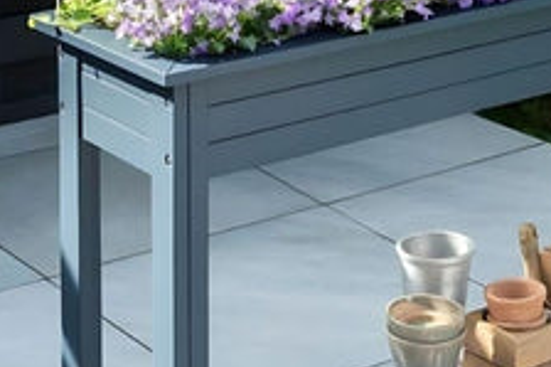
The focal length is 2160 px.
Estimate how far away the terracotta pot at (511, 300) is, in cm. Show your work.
Edge pixels: (485, 303), (546, 303)
Real size ≈ 9.2 cm
Size in pixels = 546 - 485 = 61 px
Distance from the camera = focal length · real size / size in pixels = 2160 · 9.2 / 61 = 325.8 cm
